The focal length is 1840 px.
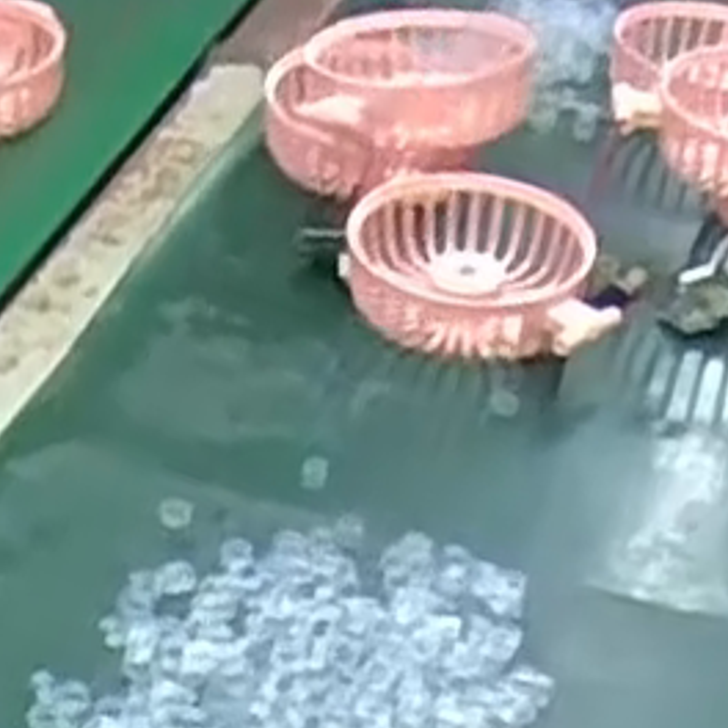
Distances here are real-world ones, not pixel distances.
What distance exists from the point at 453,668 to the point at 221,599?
7.2 cm

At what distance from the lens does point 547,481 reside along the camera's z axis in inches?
23.85

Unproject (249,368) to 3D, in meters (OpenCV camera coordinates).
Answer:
(-0.040, 0.001, 0.642)

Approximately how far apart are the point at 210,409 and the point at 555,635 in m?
0.146

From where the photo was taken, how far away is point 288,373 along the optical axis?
2.104ft

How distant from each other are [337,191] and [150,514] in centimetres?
20.4

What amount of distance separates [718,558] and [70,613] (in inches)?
8.05

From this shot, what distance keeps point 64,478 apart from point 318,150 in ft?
0.658

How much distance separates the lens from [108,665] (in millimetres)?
525

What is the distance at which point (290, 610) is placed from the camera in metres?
0.543

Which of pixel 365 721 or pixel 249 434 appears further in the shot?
pixel 249 434

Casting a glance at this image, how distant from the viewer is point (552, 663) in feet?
1.767

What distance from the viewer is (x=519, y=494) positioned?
0.601m

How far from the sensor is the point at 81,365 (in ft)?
2.088

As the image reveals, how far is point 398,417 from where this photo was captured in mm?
634

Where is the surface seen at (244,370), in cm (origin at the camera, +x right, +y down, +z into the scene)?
(-4.2, 0.2, 64.0)

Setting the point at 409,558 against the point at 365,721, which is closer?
the point at 365,721

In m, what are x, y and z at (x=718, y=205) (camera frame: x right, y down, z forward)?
(0.138, -0.062, 0.717)

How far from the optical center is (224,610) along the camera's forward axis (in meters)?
0.543

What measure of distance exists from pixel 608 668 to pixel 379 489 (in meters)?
0.100
